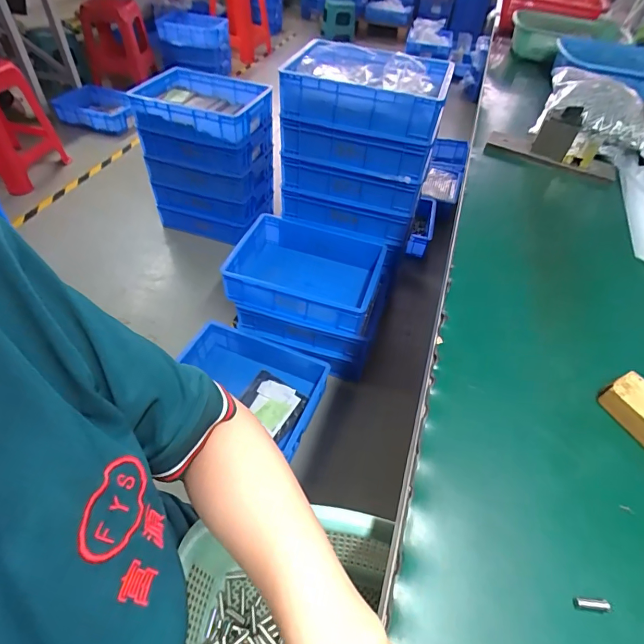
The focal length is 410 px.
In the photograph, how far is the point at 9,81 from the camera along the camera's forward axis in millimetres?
1586

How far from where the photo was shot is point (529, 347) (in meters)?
0.429

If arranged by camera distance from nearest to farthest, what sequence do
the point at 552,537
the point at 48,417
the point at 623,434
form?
the point at 48,417 < the point at 552,537 < the point at 623,434

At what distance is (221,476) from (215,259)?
155.4 cm

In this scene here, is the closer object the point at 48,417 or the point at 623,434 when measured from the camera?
the point at 48,417

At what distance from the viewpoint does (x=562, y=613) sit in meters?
0.270

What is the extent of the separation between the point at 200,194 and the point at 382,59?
0.775 metres

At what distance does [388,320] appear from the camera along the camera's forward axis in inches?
58.68

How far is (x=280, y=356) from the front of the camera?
1222 millimetres

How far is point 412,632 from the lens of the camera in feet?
0.832

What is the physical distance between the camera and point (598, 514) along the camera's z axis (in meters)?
0.317

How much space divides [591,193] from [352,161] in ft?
2.017

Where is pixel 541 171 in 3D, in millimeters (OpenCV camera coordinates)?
(359, -247, 673)

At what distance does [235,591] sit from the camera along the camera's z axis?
1.253ft

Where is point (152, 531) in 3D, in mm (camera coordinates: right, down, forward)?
(-89, 110, 216)

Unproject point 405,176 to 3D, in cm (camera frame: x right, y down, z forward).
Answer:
(21.6, -37.9, 106.9)

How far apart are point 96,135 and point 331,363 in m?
1.753

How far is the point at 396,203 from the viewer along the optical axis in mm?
1132

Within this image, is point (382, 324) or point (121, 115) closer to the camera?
point (382, 324)

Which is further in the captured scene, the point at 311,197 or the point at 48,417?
the point at 311,197

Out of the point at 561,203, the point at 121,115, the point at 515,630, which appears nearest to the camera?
the point at 515,630

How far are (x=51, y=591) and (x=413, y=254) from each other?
1.619 meters

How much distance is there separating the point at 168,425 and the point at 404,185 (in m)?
0.984
